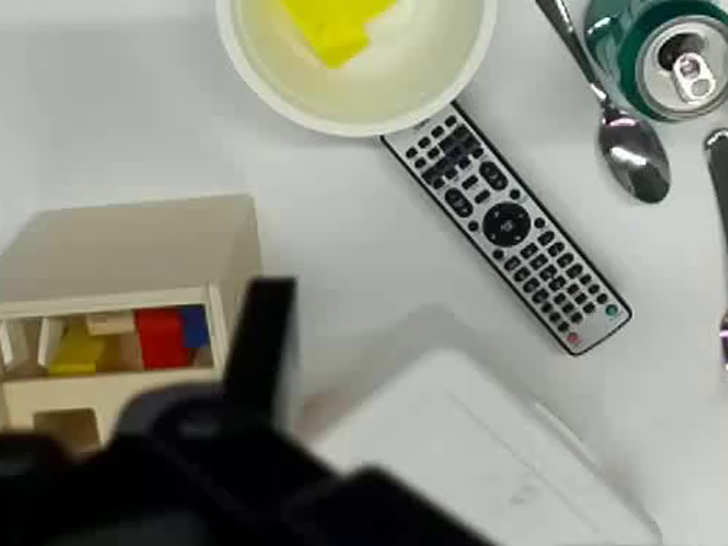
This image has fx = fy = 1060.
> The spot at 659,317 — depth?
713 mm from the camera.
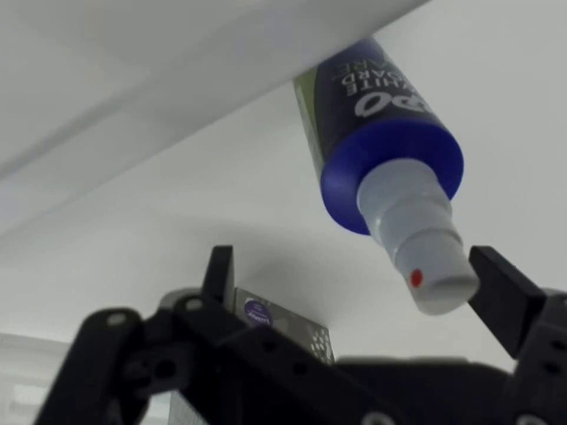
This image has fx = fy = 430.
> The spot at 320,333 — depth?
386 mm from the camera.
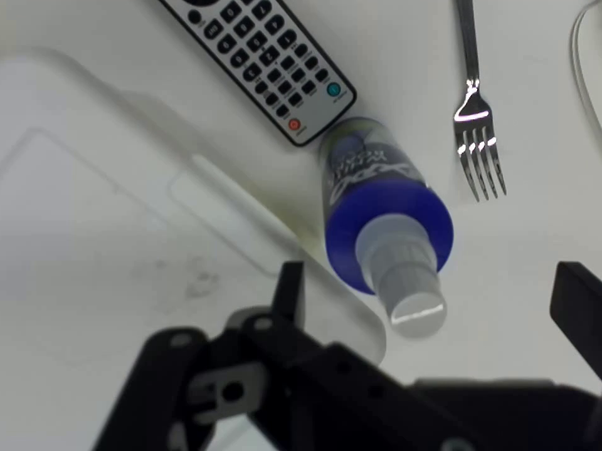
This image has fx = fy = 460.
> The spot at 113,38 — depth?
274 mm from the camera.
